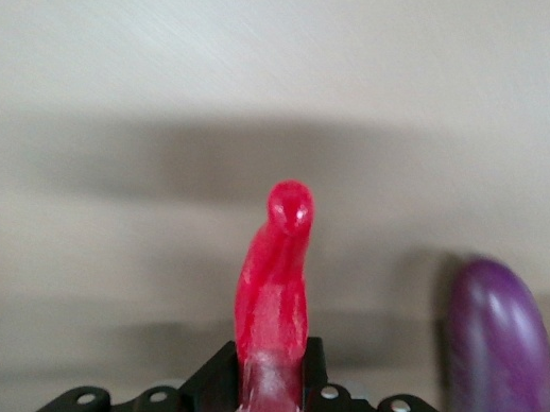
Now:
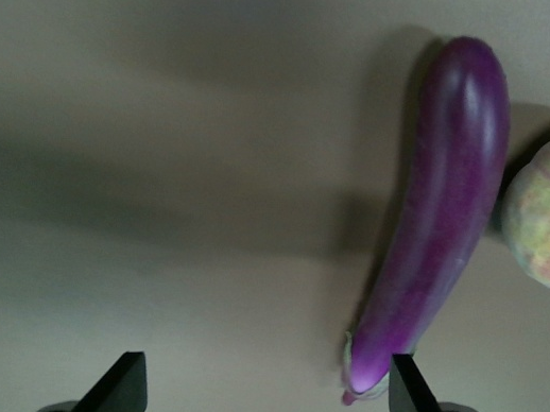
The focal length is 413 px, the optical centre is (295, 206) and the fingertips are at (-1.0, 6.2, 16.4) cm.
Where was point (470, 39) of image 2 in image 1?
[484, 260]
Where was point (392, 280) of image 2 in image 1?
out of view
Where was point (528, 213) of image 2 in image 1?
out of view
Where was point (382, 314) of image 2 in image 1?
out of view
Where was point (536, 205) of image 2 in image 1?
out of view
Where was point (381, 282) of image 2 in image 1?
out of view
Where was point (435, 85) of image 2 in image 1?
[461, 307]
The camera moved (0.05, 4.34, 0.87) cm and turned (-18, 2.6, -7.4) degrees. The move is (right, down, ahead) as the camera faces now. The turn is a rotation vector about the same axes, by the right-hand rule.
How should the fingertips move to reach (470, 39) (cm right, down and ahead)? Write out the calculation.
In image 1: (484, 260)
Lens distortion: small
Corrected for the turn = (484, 260) rotated by (18, -2.6, 7.4) degrees = (462, 152)
Shift in y = 152 - 39 = 113 px
Pixels from centre = 152 - 206 = -54 px
Depth = (focal length · move down - pixels from centre · move ahead) / shift = (413 · 4.34 - (-54) · 0.87) / 113 = (1792.42 - (-46.98)) / 113 = 1839.4 / 113 = 16.3 cm
Right of the camera = (x - centre x) · depth / focal length = (470 - 295) · 16.3 / 413 = 6.9 cm
Down from the camera = (y - centre y) · depth / focal length = (39 - 206) · 16.3 / 413 = -6.6 cm
From the fingertips = (right, down, depth) - fingertips = (6.9, -6.6, 16.3) - (-1.0, 6.2, 16.4) = (7.9, -12.8, -0.1) cm
Between the fingers? no
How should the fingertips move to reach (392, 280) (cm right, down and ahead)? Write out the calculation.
In image 1: out of view, so can't triangulate
Depth by eye ≈ 21.8 cm
Right of the camera = (x - centre x) · depth / focal length = (392 - 295) · 21.8 / 413 = 5.1 cm
Down from the camera = (y - centre y) · depth / focal length = (280 - 206) · 21.8 / 413 = 3.9 cm
From the fingertips = (right, down, depth) - fingertips = (5.1, 3.9, 21.8) - (-1.0, 6.2, 16.4) = (6.1, -2.3, 5.4) cm
Between the fingers? no
